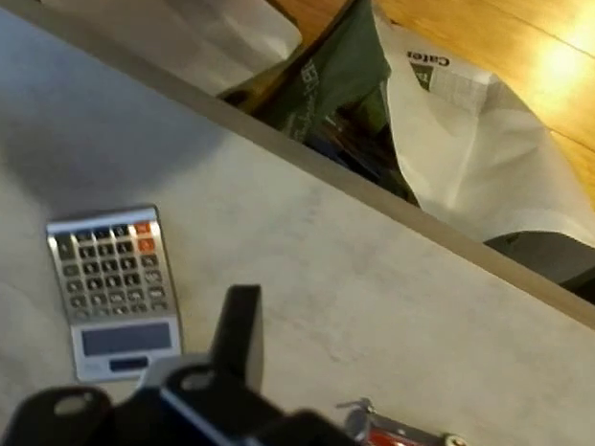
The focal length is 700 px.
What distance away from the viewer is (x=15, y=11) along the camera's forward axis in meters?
0.573

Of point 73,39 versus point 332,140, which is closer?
point 73,39

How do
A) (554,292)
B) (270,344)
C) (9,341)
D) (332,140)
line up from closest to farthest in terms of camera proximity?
(554,292) < (270,344) < (9,341) < (332,140)

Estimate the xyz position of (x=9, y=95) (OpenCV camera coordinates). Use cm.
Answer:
(-23.5, -10.4, 58.4)

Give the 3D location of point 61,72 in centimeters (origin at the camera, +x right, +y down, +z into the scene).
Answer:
(-18.8, -12.0, 57.0)

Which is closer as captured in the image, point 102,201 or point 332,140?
point 102,201

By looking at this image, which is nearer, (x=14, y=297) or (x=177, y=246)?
(x=177, y=246)

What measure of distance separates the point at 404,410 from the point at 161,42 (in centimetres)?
61.5

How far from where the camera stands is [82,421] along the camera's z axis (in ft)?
0.346

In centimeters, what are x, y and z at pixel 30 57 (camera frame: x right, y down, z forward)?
(-21.4, -13.2, 57.3)

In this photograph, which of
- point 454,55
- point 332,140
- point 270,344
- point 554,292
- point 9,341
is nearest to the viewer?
point 554,292

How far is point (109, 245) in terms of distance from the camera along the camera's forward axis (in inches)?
23.12

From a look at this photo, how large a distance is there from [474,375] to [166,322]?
0.258m

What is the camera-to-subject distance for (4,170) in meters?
0.602

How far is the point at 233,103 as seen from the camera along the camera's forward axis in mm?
1118

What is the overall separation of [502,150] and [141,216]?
661 millimetres

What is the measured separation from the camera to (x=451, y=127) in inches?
43.06

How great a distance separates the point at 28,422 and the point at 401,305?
47.5cm

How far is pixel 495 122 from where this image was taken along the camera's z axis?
3.624 ft

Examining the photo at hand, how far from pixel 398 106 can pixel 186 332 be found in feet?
1.465

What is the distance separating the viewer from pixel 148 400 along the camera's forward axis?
0.118 meters

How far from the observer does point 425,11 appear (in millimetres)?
1226
